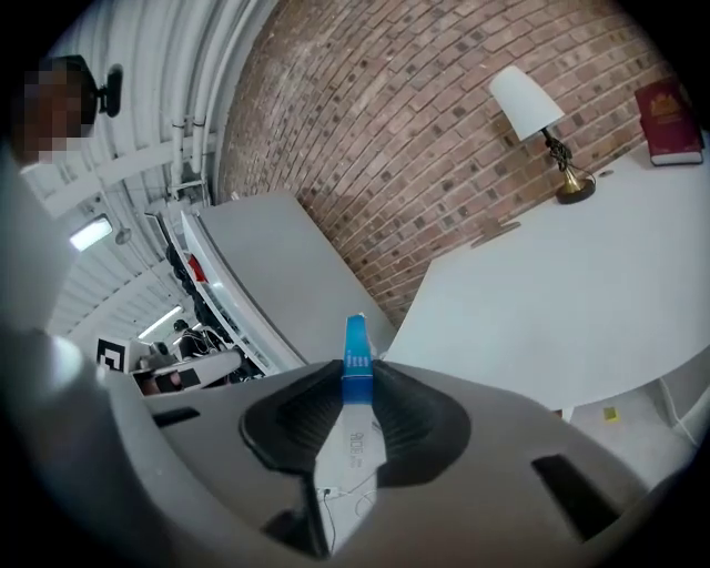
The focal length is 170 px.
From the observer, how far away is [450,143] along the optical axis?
0.430m

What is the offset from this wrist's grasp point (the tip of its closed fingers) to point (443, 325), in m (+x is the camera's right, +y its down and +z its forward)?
(0.195, 0.049, 0.224)

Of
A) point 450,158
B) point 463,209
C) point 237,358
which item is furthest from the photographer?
point 463,209

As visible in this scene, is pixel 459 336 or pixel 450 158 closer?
pixel 459 336

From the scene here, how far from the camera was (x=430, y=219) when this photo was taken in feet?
2.008

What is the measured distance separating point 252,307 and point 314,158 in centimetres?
75.0

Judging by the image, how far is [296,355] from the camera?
1.811 feet

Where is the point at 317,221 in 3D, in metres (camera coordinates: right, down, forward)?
(-0.224, -0.333, 0.934)

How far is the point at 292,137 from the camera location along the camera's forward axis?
705mm

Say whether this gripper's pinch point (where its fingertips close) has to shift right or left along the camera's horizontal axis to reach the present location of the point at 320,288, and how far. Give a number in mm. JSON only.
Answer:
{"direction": "left", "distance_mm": 153}

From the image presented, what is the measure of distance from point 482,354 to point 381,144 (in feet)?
2.406

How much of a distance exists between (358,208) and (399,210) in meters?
0.201

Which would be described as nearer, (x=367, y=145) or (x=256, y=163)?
(x=367, y=145)

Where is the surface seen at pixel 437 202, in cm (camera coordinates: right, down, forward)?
(30.8, -28.7, 56.5)

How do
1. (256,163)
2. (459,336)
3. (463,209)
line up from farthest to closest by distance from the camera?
(256,163), (463,209), (459,336)

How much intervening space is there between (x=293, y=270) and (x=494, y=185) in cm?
82.2

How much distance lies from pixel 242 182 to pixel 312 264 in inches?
44.16

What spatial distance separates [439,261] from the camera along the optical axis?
62.7 centimetres

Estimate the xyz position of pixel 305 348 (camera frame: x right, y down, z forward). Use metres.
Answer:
(-0.189, 0.263, 0.582)

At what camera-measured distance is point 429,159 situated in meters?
0.496

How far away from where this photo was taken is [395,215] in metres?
0.684

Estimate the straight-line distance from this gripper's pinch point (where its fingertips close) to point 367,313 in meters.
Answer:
0.760

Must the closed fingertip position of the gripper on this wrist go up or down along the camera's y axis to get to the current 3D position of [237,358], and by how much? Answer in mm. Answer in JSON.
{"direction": "down", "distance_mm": 44}

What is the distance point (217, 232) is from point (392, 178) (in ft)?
2.338

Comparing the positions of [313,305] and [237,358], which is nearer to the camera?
[237,358]

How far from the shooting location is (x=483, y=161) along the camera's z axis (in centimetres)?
40.6

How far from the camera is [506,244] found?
371 millimetres
